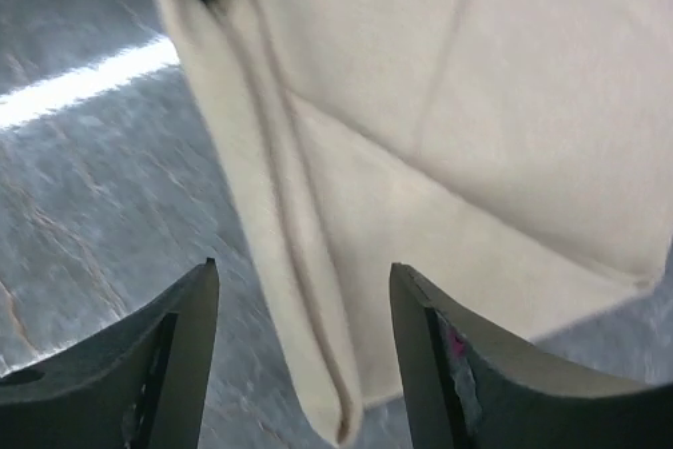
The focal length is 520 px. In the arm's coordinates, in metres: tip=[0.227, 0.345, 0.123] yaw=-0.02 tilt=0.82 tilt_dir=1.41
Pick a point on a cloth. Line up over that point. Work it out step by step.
Cloth: pixel (465, 82)
Spot straight below the gripper: (275, 240)
Offset right in the image ≈ 0.099 m
Offset up in the image ≈ 0.076 m
Image right, in the arm's axes = (cos(yaw), sin(yaw)) = (cos(-0.02), sin(-0.02)) = (1.000, -0.020)
Image up, in the arm's axes = (-sin(yaw), cos(yaw)) = (0.020, 1.000)
Move = offset right × image right + offset up × image up = 0.099 × (1.000, -0.020) + 0.076 × (0.020, 1.000) = (0.101, 0.074) m
New position = tip + move = (0.227, 0.345) + (0.101, 0.074) = (0.328, 0.419) m
Distance to move = √(0.101² + 0.074²) = 0.125 m
Lined up to begin with (within 0.02 m)? 0.125 ≥ 0.02, so no
